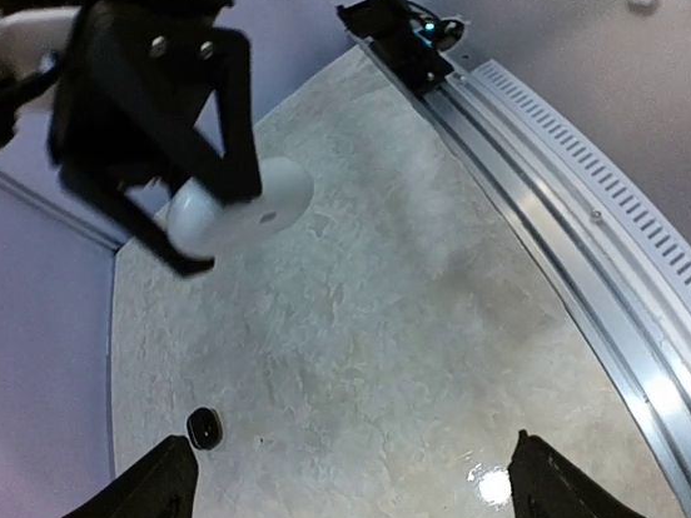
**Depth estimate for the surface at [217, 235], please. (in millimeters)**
The distance from the camera to the surface at [217, 235] is 153 mm.

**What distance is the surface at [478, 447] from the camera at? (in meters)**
The depth of the surface at [478, 447] is 0.334 m.

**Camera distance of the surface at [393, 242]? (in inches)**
The range from the camera to the surface at [393, 242] is 18.9 in.

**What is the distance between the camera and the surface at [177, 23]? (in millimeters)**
Seen from the camera, the surface at [177, 23] lies at a depth of 137 mm.

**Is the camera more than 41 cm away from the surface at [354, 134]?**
yes

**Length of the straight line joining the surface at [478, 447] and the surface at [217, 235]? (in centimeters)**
The Euclidean distance from the surface at [478, 447] to the surface at [217, 235] measures 29.8 cm.

